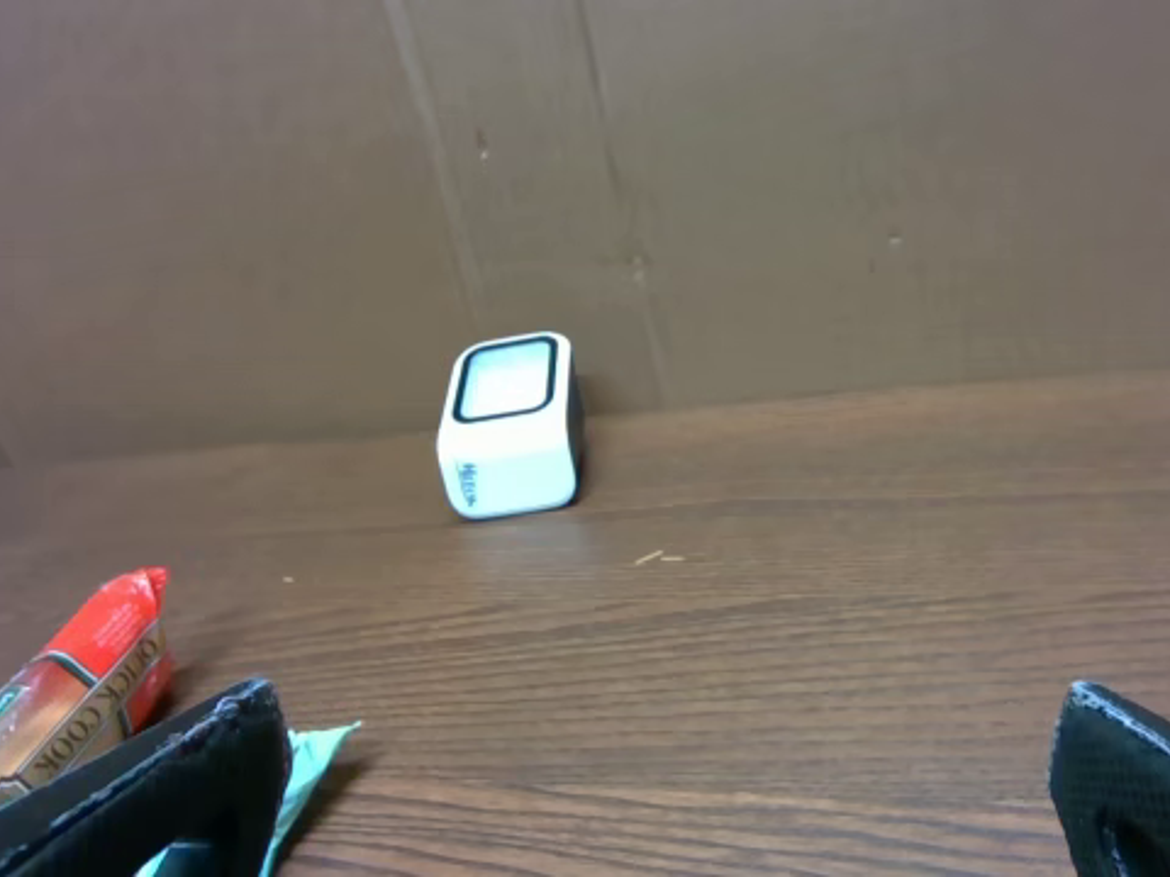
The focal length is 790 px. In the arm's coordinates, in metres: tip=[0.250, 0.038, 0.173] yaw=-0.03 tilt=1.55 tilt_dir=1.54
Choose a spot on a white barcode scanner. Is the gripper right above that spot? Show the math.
White barcode scanner: pixel (513, 437)
Spot straight below the gripper: below the picture
Error right in the picture ~ -0.127 m
Error up in the picture ~ 0.396 m
Picture right, in the arm's axes = (cos(yaw), sin(yaw)) = (cos(-0.03), sin(-0.03)) = (1.000, -0.030)
Picture up, in the arm's axes = (-sin(yaw), cos(yaw)) = (0.030, 1.000)
Move = error right * picture right + error up * picture up = -0.127 * (1.000, -0.030) + 0.396 * (0.030, 1.000) = (-0.115, 0.400) m
Goal = tip + move = (0.250, 0.038) + (-0.115, 0.400) = (0.135, 0.438) m
Distance to move = sqrt((-0.115)**2 + 0.400**2) = 0.416 m
Lined up (within 0.02 m)? 0.416 >= 0.02, so no
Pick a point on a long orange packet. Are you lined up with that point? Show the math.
Long orange packet: pixel (74, 705)
Spot straight below the gripper: below the picture
Error right in the picture ~ -0.299 m
Error up in the picture ~ 0.195 m
Picture right, in the arm's axes = (cos(yaw), sin(yaw)) = (cos(-0.03), sin(-0.03)) = (1.000, -0.030)
Picture up, in the arm's axes = (-sin(yaw), cos(yaw)) = (0.030, 1.000)
Move = error right * picture right + error up * picture up = -0.299 * (1.000, -0.030) + 0.195 * (0.030, 1.000) = (-0.293, 0.204) m
Goal = tip + move = (0.250, 0.038) + (-0.293, 0.204) = (-0.043, 0.242) m
Distance to move = sqrt((-0.293)**2 + 0.204**2) = 0.357 m
Lined up (within 0.02 m)? 0.357 >= 0.02, so no
